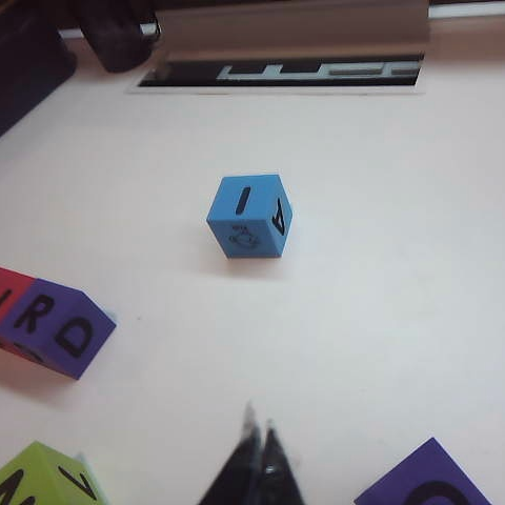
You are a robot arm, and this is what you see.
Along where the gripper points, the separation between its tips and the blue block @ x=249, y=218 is 10 in.
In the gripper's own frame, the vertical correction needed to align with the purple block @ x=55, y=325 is 6 in down.
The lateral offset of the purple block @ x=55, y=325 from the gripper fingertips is 7 in to the left.
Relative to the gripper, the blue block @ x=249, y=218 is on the left.
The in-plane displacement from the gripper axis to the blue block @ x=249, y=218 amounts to 2 in to the left and 4 in down.
